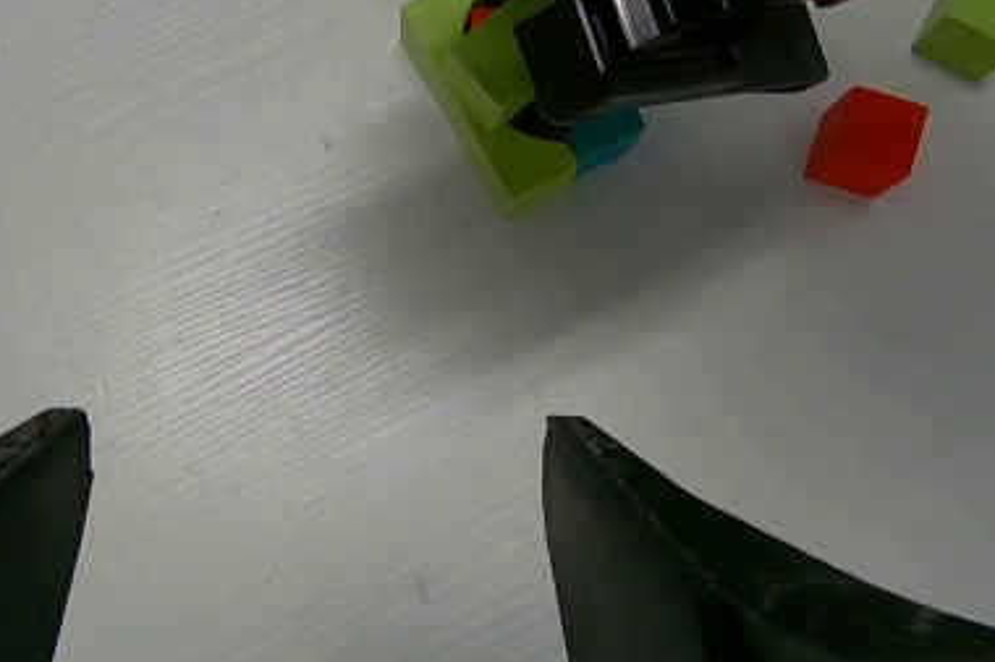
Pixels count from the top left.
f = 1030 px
If a grasp were aimed at the exact centre of this view, on which side of the red cube seen at 868,139 would the gripper close, left or right? -> left
If only the right half of the picture were kept, would the red cube seen at 868,139 be cropped out? -> no
